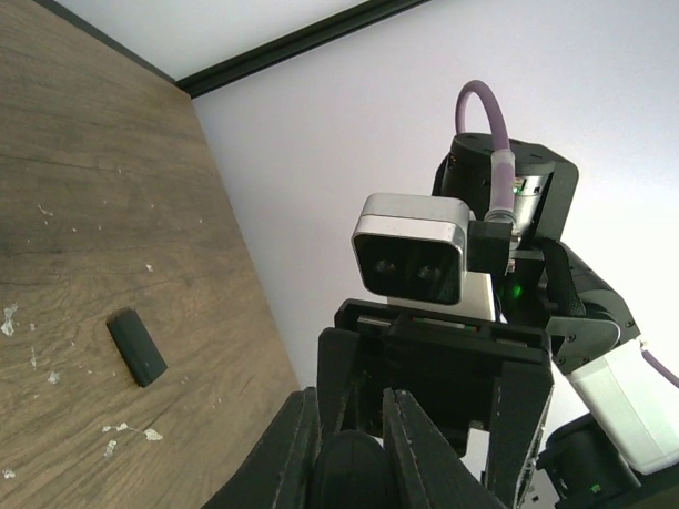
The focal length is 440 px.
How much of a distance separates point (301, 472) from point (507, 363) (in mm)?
134

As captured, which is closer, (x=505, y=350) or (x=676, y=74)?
(x=505, y=350)

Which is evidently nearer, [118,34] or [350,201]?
[118,34]

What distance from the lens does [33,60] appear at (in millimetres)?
384

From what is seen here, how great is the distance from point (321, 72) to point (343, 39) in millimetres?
69

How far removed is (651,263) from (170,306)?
0.791 meters

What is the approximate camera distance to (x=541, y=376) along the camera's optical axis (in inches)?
6.58

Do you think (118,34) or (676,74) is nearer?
(118,34)

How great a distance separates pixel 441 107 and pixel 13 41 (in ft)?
1.985

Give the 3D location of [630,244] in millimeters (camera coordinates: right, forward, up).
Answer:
(516, 754, 18)

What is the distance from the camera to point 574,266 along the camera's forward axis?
0.280 metres

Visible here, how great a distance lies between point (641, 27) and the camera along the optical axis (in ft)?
2.390

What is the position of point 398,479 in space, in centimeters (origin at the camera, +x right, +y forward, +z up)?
(0.8, 6.1, -3.2)

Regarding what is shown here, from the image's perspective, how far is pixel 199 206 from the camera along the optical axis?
0.620 meters

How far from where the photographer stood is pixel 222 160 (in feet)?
2.601

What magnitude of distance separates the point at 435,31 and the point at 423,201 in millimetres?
709

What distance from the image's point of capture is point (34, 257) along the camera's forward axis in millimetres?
308

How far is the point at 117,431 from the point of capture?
32.2 centimetres

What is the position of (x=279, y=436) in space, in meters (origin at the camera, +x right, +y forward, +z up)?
(-0.010, 0.070, -0.029)

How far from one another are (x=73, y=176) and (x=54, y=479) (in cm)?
24.3

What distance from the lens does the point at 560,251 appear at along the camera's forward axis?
25.7 cm

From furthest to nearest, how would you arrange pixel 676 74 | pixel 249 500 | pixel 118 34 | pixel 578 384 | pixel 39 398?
pixel 676 74, pixel 118 34, pixel 578 384, pixel 39 398, pixel 249 500

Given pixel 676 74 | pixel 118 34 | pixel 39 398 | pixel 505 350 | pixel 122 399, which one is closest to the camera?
pixel 505 350
